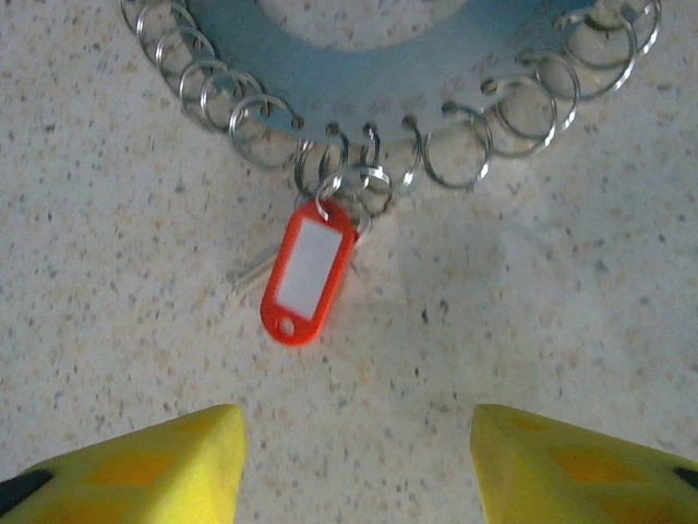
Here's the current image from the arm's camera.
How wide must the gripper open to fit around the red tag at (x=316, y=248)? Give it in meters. 0.021
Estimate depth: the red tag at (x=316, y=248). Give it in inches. 5.2
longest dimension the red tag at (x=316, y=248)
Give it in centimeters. 4.8
